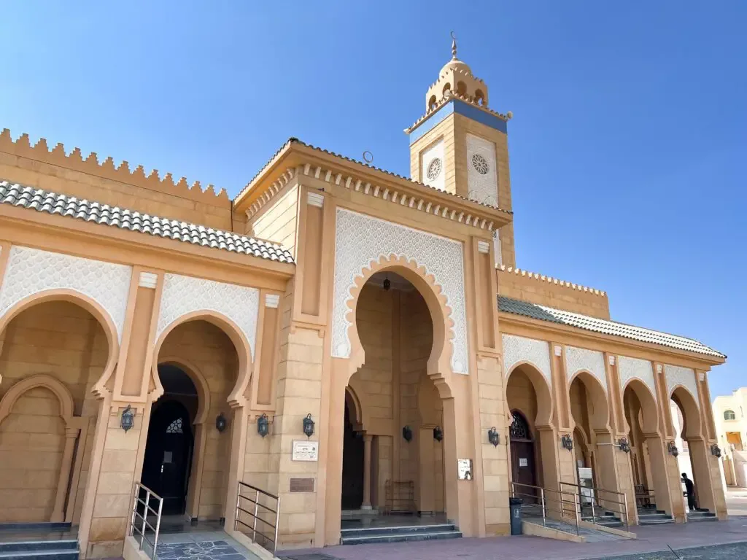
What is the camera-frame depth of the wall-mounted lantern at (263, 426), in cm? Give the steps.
Opposite edges: (264, 413), (264, 437)
Real size across the line of sight ≈ 39.6 cm
Size in the image = 437 − 413 = 24 px
Focal length ≈ 590 px
Distance from the camera = focal length × real size / size in the image = 590 × 39.6 / 24 = 973.5 cm
